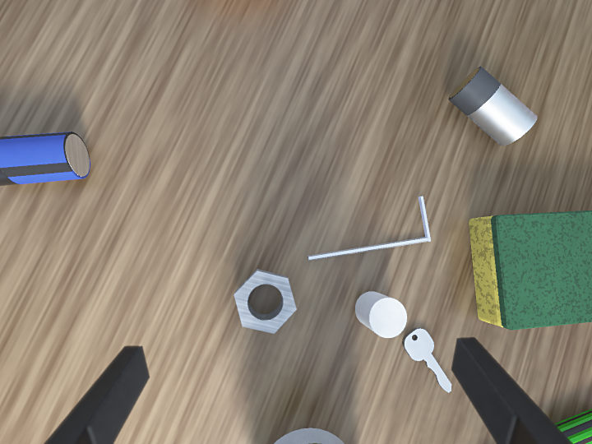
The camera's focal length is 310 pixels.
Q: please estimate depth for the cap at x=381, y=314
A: Around 17 cm
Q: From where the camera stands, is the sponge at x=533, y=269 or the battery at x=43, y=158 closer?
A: The battery
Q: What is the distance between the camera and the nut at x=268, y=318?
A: Around 18 cm
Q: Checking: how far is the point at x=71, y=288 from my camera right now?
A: Around 18 cm
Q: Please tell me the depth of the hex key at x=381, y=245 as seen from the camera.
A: Around 20 cm
